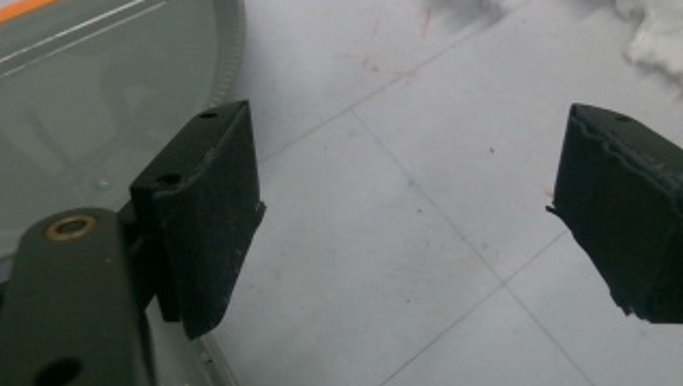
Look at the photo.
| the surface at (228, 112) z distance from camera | 10.3 centimeters. |
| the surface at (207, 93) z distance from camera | 20.2 centimeters. |
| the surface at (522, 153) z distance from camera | 18.2 centimeters. |
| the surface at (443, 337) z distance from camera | 15.5 centimeters. |
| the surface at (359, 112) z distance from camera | 19.6 centimeters. |
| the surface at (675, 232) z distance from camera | 7.2 centimeters. |
